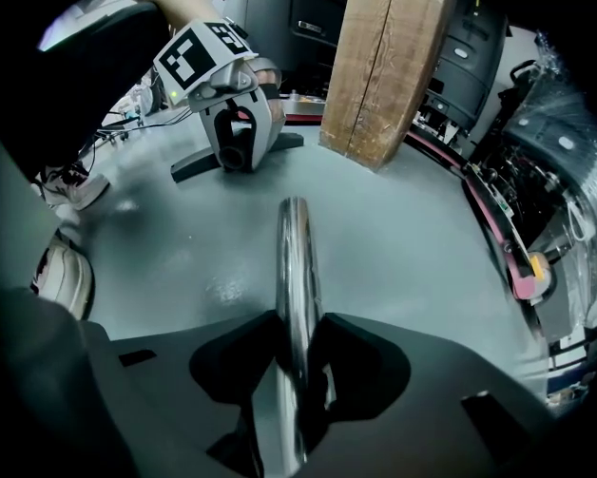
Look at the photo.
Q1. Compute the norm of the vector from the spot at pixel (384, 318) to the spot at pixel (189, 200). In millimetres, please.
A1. Approximately 280 millimetres

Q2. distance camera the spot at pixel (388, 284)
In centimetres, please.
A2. Approximately 13.6 centimetres

